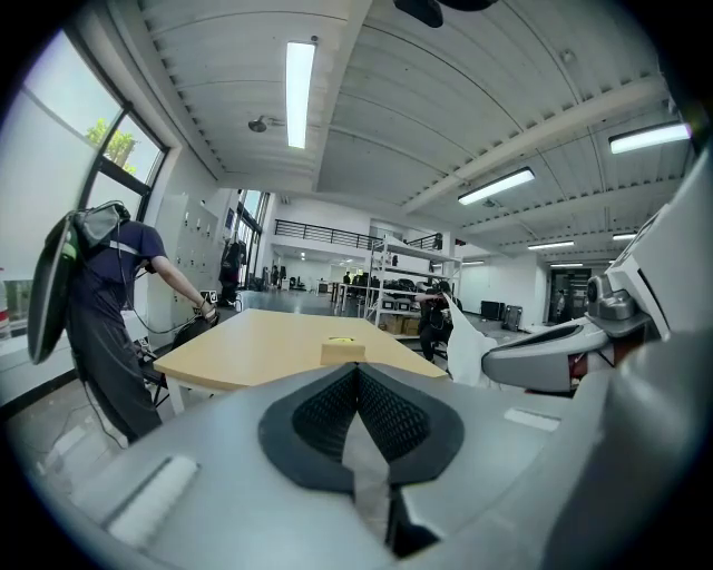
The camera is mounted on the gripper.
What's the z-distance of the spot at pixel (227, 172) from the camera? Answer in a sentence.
The distance between the camera and the spot at pixel (227, 172) comes out to 7.2 ft.

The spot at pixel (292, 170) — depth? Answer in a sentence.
The spot at pixel (292, 170) has a depth from the camera of 7.8 ft.

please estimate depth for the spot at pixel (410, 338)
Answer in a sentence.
The z-distance from the camera to the spot at pixel (410, 338) is 10.1 ft.

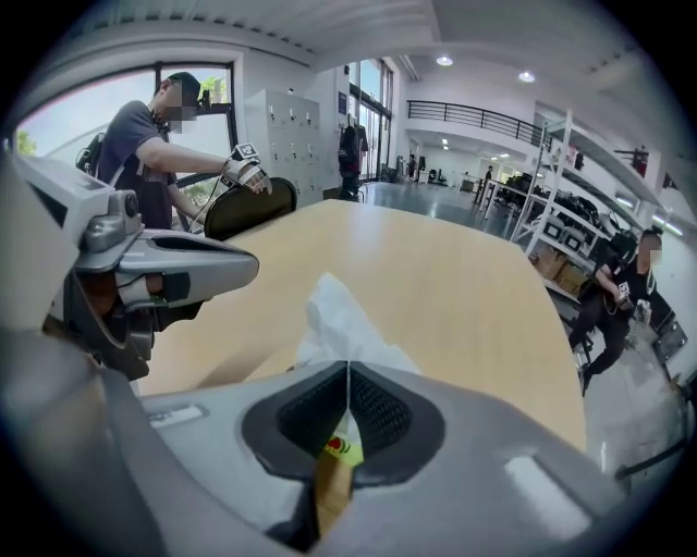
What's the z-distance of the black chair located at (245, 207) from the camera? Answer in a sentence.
The distance between the camera and the black chair located at (245, 207) comes out to 1.6 ft.

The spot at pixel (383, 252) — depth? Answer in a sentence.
The spot at pixel (383, 252) has a depth from the camera of 1.4 ft.

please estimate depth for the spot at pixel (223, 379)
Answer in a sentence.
The z-distance from the camera to the spot at pixel (223, 379) is 0.6 ft.

